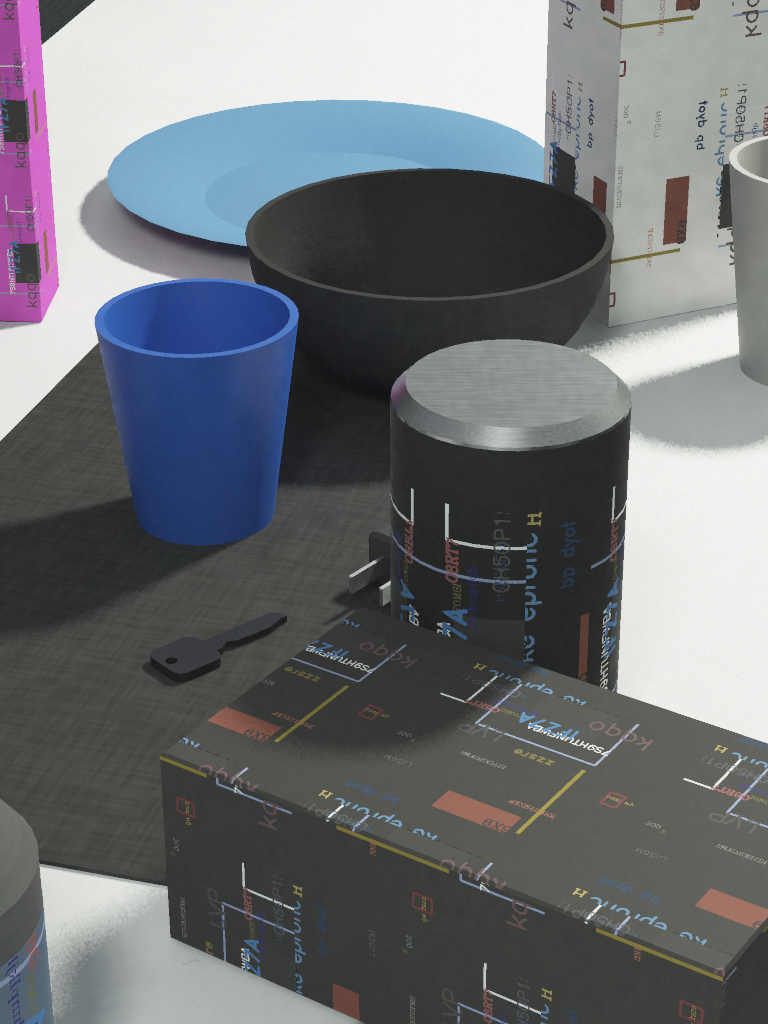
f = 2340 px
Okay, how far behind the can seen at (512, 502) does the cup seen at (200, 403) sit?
The difference in camera distance, the cup seen at (200, 403) minus the can seen at (512, 502), is 15.9 cm.

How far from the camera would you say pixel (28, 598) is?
Pixel (28, 598) appears at a camera distance of 78.1 cm.

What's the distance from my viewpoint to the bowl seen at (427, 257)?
The bowl seen at (427, 257) sits 98.4 cm from the camera.

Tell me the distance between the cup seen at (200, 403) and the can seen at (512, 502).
Measured in 3D, the distance from the cup seen at (200, 403) to the can seen at (512, 502) is 18.8 cm.

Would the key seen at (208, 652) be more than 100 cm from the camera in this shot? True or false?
false

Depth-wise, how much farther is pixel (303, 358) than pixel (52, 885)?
From the camera, pixel (303, 358) is more distant than pixel (52, 885) by 31.2 cm.

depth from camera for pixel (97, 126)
Along the camera's viewing axis, pixel (97, 126) is 122.3 cm out.

